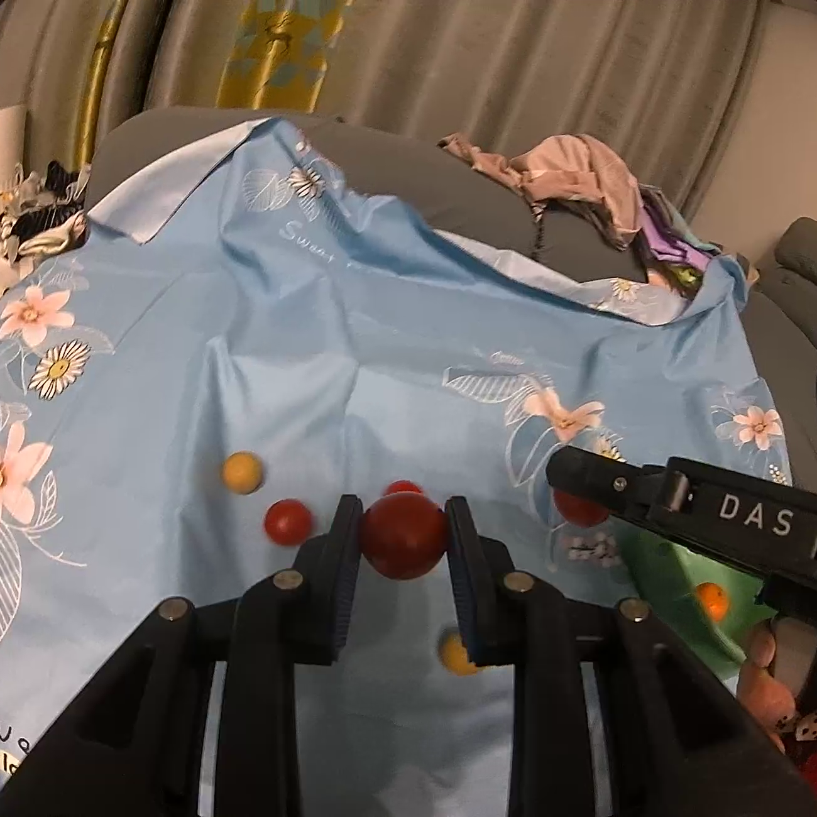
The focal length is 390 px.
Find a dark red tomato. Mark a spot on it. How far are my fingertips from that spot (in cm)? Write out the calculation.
Where the fingertips would meet: at (407, 511), depth ~ 13.1 cm
Dark red tomato: at (404, 535), depth ~ 10.7 cm
Ahead = object depth - fingertip depth = 10.7 - 13.1 = -2.4 cm
Right of the fingertips ~ -0.1 cm
Down from the fingertips ~ 0.1 cm
Straight-line distance = sqrt(ahead**2 + right**2 + down**2) = sqrt((-2.4)**2 + (-0.1)**2 + 0.1**2) = 2.4 cm
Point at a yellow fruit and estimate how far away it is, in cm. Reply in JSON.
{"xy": [242, 472], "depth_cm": 21.6}
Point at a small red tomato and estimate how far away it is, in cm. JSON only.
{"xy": [288, 520], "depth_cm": 20.3}
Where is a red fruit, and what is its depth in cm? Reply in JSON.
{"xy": [578, 509], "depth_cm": 13.9}
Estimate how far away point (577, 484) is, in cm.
13.3
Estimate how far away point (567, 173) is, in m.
0.542
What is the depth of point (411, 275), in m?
0.559
